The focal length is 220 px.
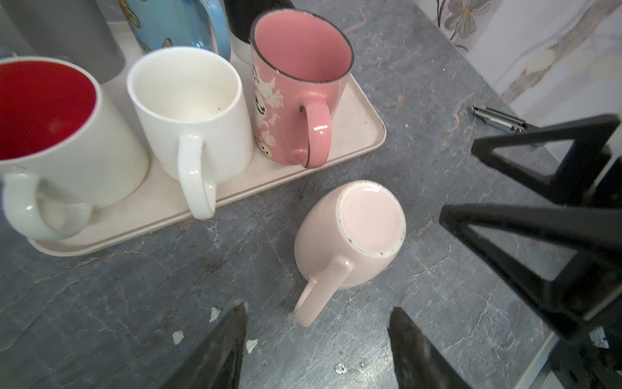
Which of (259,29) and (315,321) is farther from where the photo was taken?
(315,321)

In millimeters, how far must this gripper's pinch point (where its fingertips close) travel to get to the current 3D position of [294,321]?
128

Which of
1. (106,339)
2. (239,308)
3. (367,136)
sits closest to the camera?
(239,308)

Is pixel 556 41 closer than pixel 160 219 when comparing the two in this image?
No

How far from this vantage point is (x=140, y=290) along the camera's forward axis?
18.5 centimetres

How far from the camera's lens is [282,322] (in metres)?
0.201

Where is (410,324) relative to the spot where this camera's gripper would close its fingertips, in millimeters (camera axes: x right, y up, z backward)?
(35, 5, 13)

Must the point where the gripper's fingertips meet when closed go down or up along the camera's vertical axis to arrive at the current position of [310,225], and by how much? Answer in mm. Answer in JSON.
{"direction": "up", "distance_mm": 26}

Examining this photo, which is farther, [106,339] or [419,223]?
[419,223]

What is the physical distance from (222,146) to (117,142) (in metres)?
0.078

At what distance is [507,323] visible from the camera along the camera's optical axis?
0.255 meters

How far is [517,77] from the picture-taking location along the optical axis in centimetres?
49.4

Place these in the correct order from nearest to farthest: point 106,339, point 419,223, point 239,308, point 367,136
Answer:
point 239,308 < point 106,339 < point 419,223 < point 367,136

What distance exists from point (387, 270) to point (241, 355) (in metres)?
0.190

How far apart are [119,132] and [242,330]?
17.9cm

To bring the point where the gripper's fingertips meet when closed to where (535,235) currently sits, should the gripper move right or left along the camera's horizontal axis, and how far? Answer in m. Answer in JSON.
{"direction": "right", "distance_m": 0.102}

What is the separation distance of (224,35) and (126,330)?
0.882ft

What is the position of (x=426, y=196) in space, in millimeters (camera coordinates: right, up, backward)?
(150, -5, -301)

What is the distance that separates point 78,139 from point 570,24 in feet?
2.405

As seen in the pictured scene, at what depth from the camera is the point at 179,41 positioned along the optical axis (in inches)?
9.51

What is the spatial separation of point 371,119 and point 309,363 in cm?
29.4

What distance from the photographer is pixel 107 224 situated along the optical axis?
0.195 metres

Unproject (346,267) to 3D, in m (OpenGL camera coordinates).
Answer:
(0.019, -0.047, -0.146)

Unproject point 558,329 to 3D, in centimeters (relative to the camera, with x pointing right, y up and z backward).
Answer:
(11.8, -6.3, -10.6)

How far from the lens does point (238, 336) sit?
0.284 ft

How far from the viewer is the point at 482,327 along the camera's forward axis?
0.805 feet

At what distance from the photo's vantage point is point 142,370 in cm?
16.6
